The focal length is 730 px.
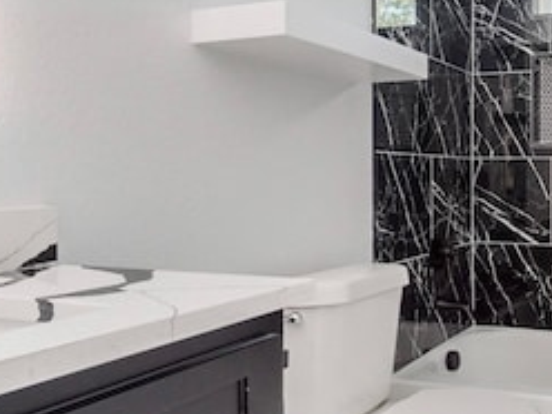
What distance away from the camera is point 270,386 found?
1067mm

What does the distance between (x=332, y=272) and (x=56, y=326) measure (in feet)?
3.78

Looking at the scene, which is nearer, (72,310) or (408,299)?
(72,310)

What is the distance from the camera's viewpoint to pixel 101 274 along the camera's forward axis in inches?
50.9

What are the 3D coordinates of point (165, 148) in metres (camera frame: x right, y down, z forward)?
(-0.22, -0.13, 1.65)

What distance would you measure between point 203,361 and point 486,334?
7.54 ft

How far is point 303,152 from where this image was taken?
209 cm

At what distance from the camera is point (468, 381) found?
2.78 m

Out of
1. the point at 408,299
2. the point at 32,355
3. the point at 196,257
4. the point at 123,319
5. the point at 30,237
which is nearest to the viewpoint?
the point at 32,355

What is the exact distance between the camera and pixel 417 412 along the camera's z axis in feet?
6.25

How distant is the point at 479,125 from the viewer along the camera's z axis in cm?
318

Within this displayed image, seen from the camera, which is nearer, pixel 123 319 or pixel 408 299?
pixel 123 319

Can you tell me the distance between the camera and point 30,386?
750mm

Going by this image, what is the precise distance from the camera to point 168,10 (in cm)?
165

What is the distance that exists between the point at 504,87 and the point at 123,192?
6.84ft

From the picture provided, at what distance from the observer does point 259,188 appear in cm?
193

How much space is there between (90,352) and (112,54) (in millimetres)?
873

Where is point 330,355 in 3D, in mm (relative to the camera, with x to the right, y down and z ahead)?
(140, 359, 1817)

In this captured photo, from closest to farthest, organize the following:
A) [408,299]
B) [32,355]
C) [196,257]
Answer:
[32,355], [196,257], [408,299]

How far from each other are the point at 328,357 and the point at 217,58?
2.49 ft

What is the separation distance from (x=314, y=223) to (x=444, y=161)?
1.02 meters

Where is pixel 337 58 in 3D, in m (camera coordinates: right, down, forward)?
(0.16, -0.37, 1.84)

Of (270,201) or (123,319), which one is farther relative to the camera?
(270,201)
